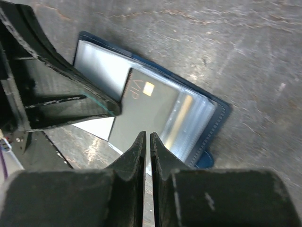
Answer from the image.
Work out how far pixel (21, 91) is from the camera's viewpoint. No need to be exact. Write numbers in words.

Fifteen centimetres.

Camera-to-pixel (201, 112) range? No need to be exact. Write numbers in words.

Sixteen centimetres.

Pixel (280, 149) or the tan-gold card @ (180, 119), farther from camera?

The tan-gold card @ (180, 119).

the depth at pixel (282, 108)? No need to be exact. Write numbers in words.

Thirteen centimetres.

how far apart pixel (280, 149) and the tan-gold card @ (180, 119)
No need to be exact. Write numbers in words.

Eight centimetres.

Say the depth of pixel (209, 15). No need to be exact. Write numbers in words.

Fourteen centimetres.

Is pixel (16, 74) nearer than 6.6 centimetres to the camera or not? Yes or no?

No.

